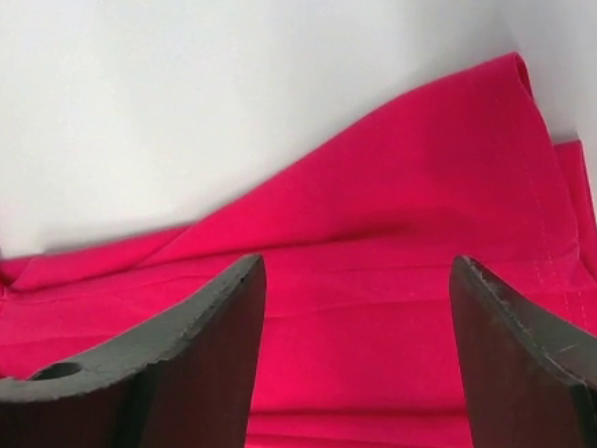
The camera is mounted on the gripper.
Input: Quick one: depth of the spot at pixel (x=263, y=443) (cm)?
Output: approx. 32.2 centimetres
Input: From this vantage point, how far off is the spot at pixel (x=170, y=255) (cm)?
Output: approx. 33.7 centimetres
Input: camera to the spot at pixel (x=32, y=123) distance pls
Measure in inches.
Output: approx. 16.6 inches
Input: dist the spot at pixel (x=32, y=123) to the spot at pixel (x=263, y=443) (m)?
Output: approx. 0.298 metres
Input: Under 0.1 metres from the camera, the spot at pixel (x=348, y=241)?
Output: no
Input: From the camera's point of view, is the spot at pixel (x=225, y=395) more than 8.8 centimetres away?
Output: yes
